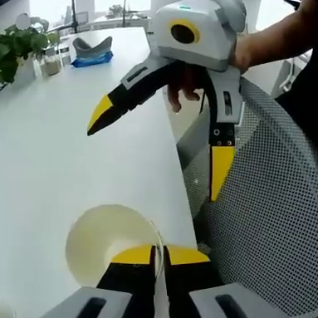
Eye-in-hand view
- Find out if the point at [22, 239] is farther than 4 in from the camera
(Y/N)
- Y.
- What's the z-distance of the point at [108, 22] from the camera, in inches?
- Around 95.8 in.
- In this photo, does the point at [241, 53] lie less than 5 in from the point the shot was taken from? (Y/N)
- N.
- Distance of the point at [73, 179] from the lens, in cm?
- Around 27.6 cm.
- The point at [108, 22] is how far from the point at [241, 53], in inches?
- Around 136.2 in.
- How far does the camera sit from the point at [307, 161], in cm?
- Around 14.6 cm.
